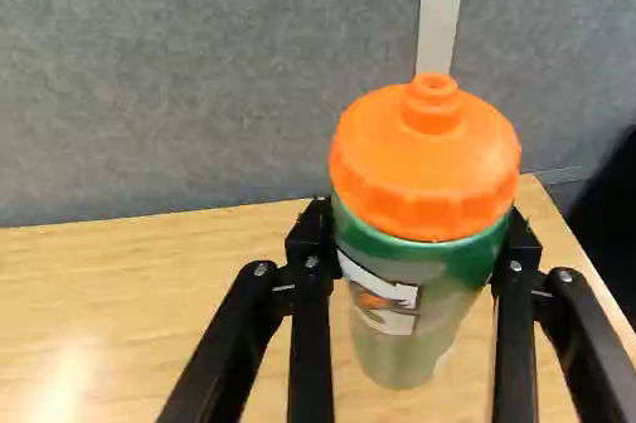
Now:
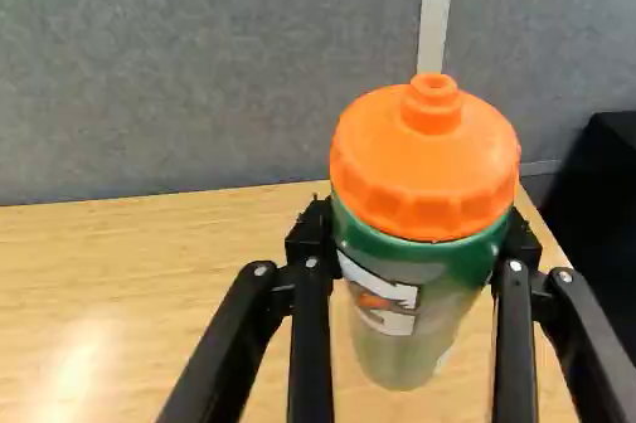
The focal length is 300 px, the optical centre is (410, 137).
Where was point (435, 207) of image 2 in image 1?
moved
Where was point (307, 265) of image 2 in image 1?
on the gripper
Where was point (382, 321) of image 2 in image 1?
moved
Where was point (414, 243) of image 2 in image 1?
moved
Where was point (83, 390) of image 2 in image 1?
out of view
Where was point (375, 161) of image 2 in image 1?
moved
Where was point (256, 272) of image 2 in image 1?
on the gripper
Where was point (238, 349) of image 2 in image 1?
on the gripper
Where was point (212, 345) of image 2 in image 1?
on the gripper
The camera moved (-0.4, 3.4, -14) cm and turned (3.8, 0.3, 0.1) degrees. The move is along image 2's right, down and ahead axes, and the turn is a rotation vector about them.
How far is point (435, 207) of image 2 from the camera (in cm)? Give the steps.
In image 1: it moved, so can't triangulate
Depth by eye ≈ 8.5 cm
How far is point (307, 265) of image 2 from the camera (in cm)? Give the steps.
In image 1: it moves with the camera, so can't triangulate
Depth by eye ≈ 11.9 cm
